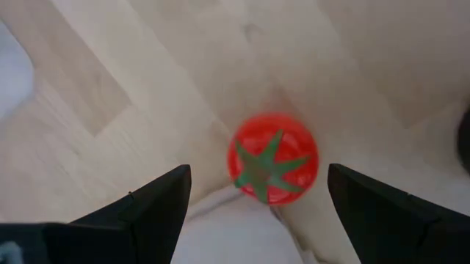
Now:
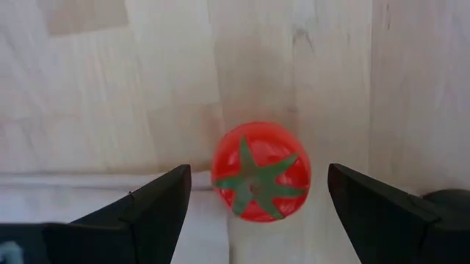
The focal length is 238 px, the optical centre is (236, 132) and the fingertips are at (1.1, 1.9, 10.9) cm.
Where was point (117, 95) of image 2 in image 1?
[149, 154]
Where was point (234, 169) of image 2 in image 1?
[242, 167]
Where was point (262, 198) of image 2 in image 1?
[276, 181]
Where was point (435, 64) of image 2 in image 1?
out of view
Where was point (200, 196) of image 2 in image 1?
[239, 203]
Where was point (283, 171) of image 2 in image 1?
[284, 152]
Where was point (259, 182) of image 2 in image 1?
[265, 169]
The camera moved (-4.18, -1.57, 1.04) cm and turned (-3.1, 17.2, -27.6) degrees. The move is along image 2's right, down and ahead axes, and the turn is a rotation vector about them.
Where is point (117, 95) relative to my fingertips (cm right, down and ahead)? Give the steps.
In image 1: (149, 154)
Lens distortion: small
With the camera's turn undone = (149, 154) rotated by (3.1, -17.2, 27.6) degrees = (61, 75)
Shift in x = 61 - 117 = -56 px
Pixels from centre = 61 - 236 = -175 px
Depth = (focal length * move right - pixels from centre * move ahead) / shift = (238 * (-4.18) - (-175) * 1.04) / (-56) = (-994.84 - (-182)) / (-56) = -812.84 / (-56) = 14.5 cm
Right of the camera = (x - centre x) * depth / focal length = (117 - 236) * 14.5 / 238 = -7.2 cm
Down from the camera = (y - centre y) * depth / focal length = (95 - 132) * 14.5 / 238 = -2.3 cm
From the fingertips = (right, down, depth) - fingertips = (-7.2, -2.3, 14.5) - (1.1, 1.9, 10.9) = (-8.3, -4.2, 3.6) cm
Is that point where the fingertips would close? no
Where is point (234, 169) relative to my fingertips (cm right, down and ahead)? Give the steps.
In image 1: (242, 167)
Lens distortion: small
With the camera's turn undone = (242, 167) rotated by (3.1, -17.2, 27.6) degrees = (157, 137)
Shift in x = 157 - 234 = -77 px
Pixels from centre = 157 - 236 = -79 px
Depth = (focal length * move right - pixels from centre * move ahead) / shift = (238 * (-4.18) - (-79) * 1.04) / (-77) = (-994.84 - (-82.16)) / (-77) = -912.68 / (-77) = 11.9 cm
Right of the camera = (x - centre x) * depth / focal length = (234 - 236) * 11.9 / 238 = -0.1 cm
Down from the camera = (y - centre y) * depth / focal length = (169 - 132) * 11.9 / 238 = 1.9 cm
From the fingertips = (right, down, depth) - fingertips = (-0.1, 1.9, 11.9) - (1.1, 1.9, 10.9) = (-1.2, 0.0, 1.0) cm
Is that point where the fingertips would close? maybe
